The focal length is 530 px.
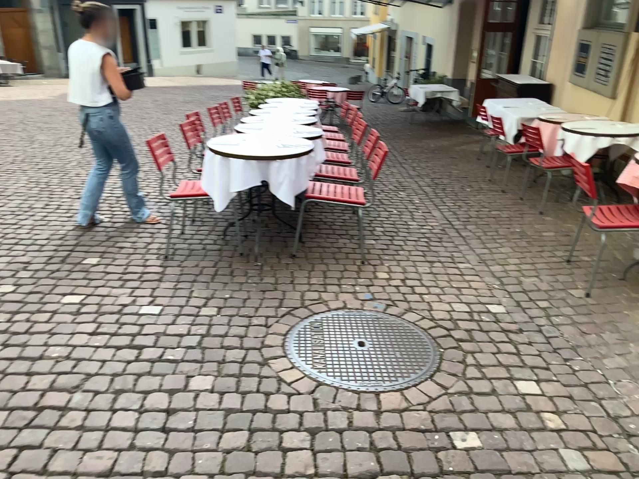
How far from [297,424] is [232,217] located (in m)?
2.47

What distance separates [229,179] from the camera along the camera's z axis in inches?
133

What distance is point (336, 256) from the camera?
369cm

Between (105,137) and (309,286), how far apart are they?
6.55ft

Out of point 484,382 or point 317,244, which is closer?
point 484,382

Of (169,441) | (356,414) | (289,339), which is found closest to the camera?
(169,441)

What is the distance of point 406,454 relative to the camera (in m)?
1.85

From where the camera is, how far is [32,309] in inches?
108

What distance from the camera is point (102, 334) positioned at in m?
2.53

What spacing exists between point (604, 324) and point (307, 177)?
1.94m

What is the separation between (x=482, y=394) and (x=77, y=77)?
11.6 feet

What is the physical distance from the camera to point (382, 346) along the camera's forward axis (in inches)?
99.1

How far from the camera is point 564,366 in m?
2.41

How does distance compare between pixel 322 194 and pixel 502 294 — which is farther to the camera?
pixel 322 194

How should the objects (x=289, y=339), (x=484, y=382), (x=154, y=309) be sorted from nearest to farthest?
(x=484, y=382) < (x=289, y=339) < (x=154, y=309)

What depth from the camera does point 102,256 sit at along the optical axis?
11.4 feet

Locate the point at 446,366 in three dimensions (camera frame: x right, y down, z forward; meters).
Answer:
(0.60, 0.57, 2.38)

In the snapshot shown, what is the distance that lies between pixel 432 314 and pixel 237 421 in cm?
132

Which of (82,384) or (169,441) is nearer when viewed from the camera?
(169,441)

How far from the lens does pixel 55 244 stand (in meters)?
3.67

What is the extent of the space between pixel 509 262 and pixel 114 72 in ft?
10.4

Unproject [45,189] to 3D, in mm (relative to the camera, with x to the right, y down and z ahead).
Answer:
(-2477, -462, 4891)

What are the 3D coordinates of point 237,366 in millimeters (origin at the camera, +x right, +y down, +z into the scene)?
(-336, 554, 2318)
